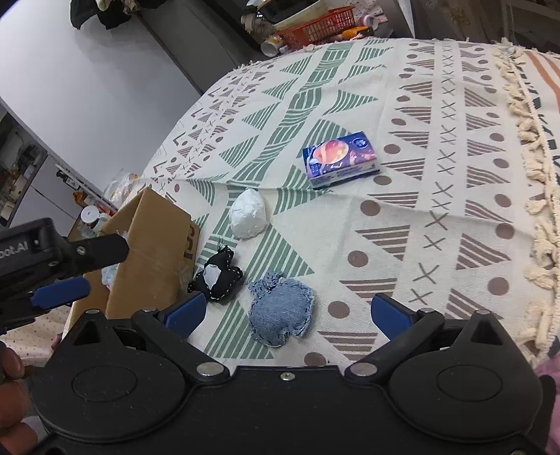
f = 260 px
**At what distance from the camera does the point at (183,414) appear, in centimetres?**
The camera is 4.0 centimetres from the point at (183,414).

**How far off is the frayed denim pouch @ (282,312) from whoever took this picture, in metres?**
The frayed denim pouch @ (282,312) sits about 0.203 metres away.

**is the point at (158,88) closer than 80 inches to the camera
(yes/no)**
yes

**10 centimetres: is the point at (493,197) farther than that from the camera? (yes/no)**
yes

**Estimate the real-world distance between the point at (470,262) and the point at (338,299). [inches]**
They're about 4.4 inches apart.

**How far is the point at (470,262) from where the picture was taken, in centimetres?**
Estimated at 16.3 centimetres.

